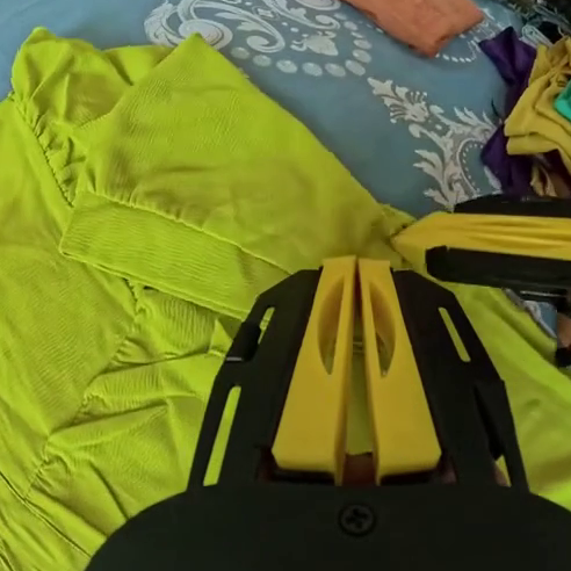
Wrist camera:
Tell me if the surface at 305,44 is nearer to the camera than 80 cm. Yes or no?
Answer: yes
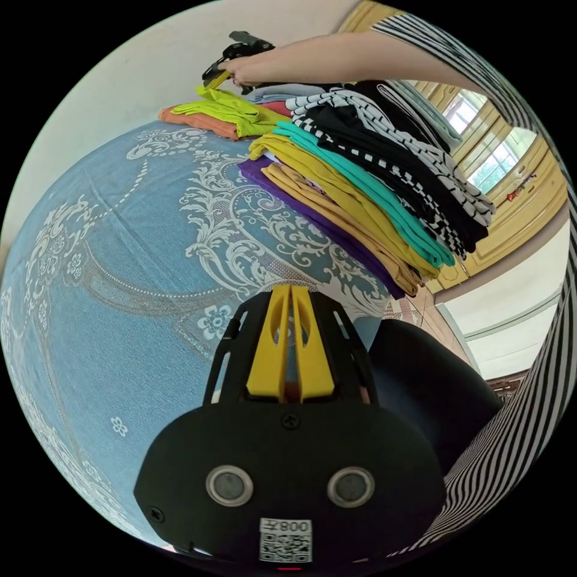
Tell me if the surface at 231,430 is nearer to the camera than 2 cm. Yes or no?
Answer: no
